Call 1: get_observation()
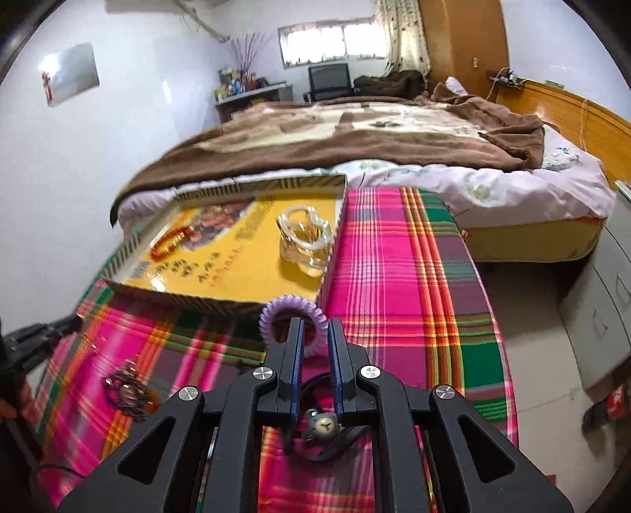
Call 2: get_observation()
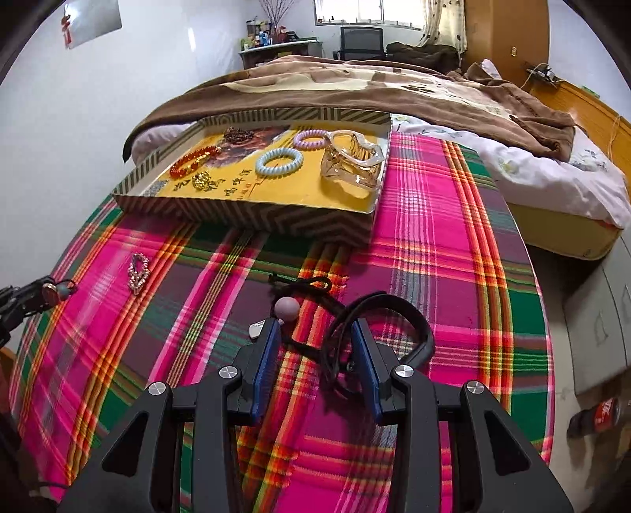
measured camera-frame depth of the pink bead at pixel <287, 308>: 0.139 m.
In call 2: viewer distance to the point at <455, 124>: 0.488 m.
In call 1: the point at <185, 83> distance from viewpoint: 1.497 m.
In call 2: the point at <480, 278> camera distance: 0.150 m.
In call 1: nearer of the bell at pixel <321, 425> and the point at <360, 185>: The bell at pixel <321, 425>.
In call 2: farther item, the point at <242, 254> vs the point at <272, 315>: The point at <242, 254>.
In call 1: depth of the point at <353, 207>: 0.321 m.
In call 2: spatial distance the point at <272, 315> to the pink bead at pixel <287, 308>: 0.016 m.
